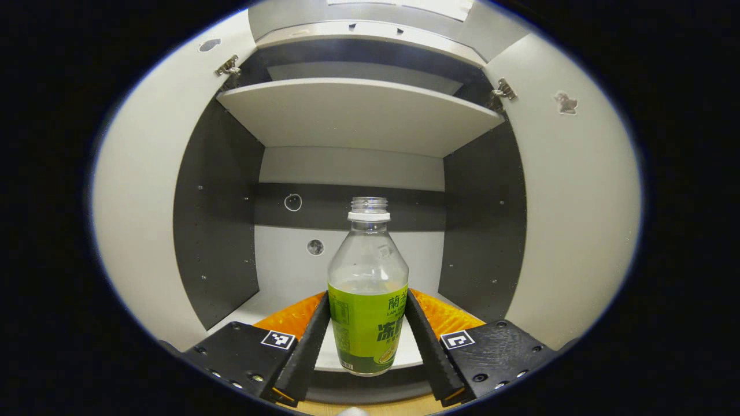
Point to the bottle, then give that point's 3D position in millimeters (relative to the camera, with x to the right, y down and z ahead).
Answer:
(368, 294), at (0, 59, 103)

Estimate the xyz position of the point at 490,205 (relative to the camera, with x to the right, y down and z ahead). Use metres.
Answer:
(0.220, -0.010, 0.283)

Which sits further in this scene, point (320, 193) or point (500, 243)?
point (320, 193)

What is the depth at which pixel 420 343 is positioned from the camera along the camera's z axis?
79 millimetres

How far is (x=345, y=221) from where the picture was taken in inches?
16.25

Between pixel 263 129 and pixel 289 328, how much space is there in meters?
0.394

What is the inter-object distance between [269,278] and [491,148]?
0.577m

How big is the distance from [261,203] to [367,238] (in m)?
0.368

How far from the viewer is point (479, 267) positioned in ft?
0.968

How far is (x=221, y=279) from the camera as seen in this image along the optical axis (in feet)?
0.741

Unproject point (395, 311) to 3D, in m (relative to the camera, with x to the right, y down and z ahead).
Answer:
(0.018, 0.079, 0.110)

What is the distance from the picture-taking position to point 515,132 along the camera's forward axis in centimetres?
19.4

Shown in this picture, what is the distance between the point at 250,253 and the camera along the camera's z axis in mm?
353

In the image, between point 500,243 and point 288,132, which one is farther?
point 288,132

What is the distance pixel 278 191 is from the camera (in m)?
0.394

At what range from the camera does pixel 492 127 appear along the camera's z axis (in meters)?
0.259

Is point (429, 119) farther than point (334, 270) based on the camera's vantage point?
Yes

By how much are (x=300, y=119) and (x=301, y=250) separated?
315 mm
